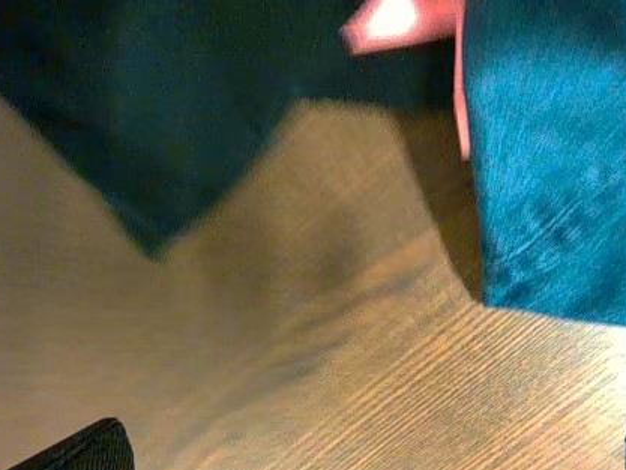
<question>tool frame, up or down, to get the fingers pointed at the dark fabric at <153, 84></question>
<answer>up</answer>
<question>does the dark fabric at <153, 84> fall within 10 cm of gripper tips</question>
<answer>no</answer>
